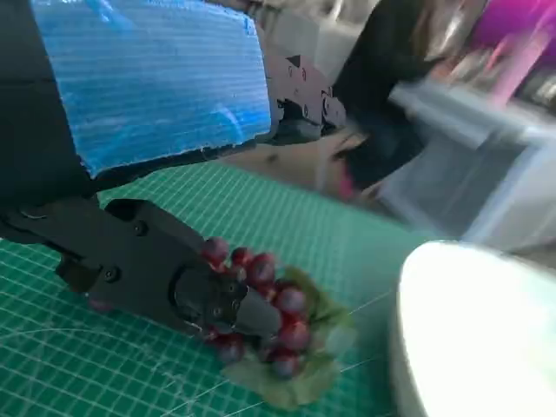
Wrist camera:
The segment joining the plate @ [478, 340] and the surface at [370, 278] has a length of 105 mm.
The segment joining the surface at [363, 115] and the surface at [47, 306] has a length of 1549 mm.
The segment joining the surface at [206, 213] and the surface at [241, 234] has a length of 45 mm.
